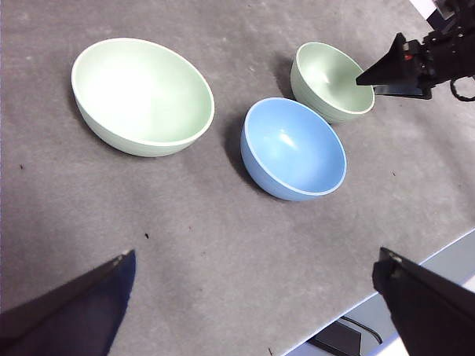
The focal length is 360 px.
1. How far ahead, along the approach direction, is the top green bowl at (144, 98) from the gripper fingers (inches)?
11.9
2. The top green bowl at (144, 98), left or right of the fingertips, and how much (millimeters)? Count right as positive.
-129
